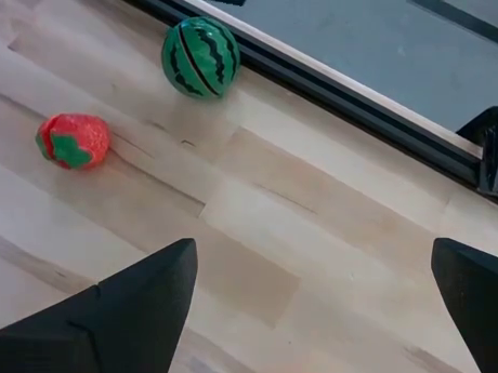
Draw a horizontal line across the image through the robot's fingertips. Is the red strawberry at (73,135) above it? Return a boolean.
true
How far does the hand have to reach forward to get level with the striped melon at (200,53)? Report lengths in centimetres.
19.2
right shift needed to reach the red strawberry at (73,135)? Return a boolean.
false
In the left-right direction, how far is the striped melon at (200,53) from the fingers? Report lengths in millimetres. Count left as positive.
81
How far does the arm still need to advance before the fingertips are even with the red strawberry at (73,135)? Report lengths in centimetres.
16.0
